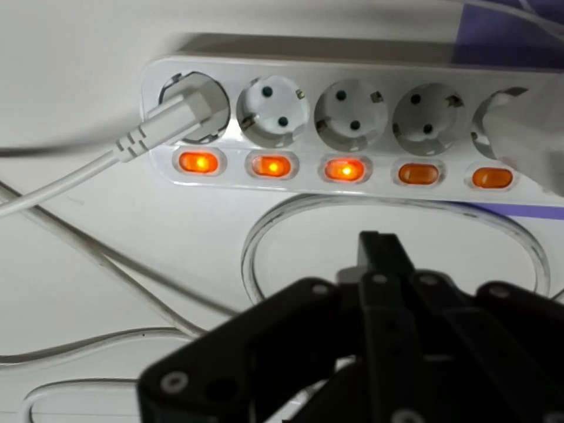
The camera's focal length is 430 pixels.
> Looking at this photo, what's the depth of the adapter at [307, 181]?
25 cm.
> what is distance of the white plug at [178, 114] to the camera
22 cm.
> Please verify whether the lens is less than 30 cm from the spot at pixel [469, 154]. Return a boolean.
True
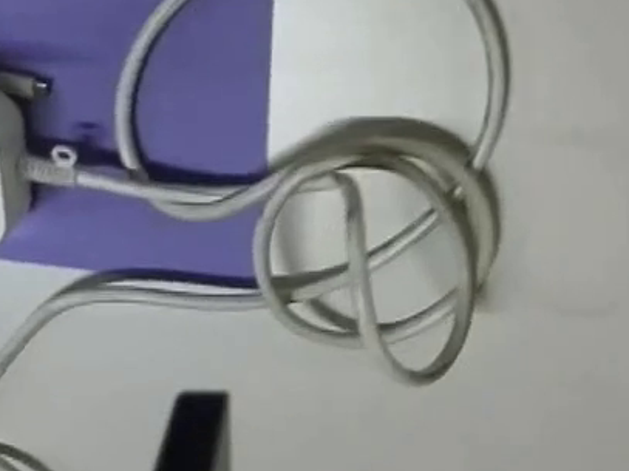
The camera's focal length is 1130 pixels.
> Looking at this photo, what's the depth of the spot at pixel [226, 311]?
60 cm.
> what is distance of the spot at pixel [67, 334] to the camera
62 cm.
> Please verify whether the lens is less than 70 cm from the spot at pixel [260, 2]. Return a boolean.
True
